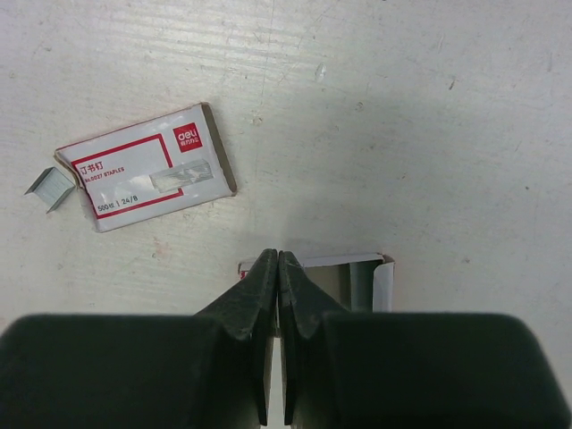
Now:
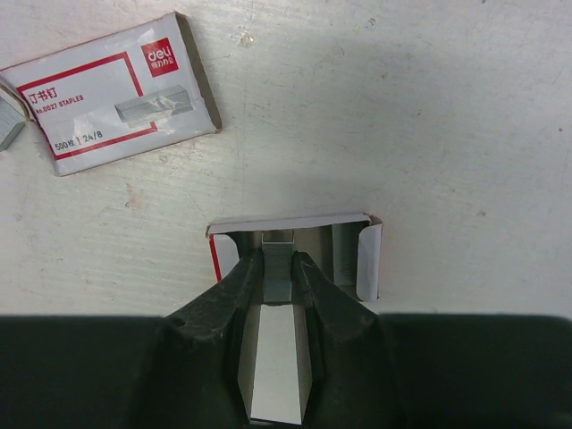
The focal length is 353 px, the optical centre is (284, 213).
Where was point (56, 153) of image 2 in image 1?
[98, 213]
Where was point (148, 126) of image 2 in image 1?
[176, 191]
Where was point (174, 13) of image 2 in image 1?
[200, 104]
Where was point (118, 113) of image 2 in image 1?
[151, 181]
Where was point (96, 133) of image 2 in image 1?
[133, 197]
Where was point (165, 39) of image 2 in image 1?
[192, 123]
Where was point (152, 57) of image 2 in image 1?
[181, 137]
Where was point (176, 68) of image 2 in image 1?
[200, 145]
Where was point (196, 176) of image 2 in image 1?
[214, 231]
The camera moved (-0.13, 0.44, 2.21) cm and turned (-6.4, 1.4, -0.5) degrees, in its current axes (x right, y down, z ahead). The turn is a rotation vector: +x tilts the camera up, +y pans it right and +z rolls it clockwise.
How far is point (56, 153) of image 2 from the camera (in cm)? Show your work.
In image 1: (98, 213)
Lens distortion: small
Corrected for the turn = (98, 213) rotated by (6.4, -1.4, 0.5) degrees = (86, 171)
Parallax in x = 86 - 56 = 30 px
Pixels from centre = 86 - 284 = -198 px
Depth = (focal length * move right - pixels from centre * move ahead) / parallax = (353 * (-0.13) - (-198) * 2.21) / 30 = (-45.89 - (-437.58)) / 30 = 391.69 / 30 = 13.1 cm
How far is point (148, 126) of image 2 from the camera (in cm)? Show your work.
In image 1: (176, 191)
Lens distortion: small
Corrected for the turn = (176, 191) rotated by (6.4, -1.4, 0.5) degrees = (165, 150)
Parallax in y = 150 - 126 = 24 px
Pixels from centre = 150 - 213 = -63 px
Depth = (focal length * move down - pixels from centre * move ahead) / parallax = (353 * 0.44 - (-63) * 2.21) / 24 = (155.32 - (-139.23)) / 24 = 294.55 / 24 = 12.3 cm
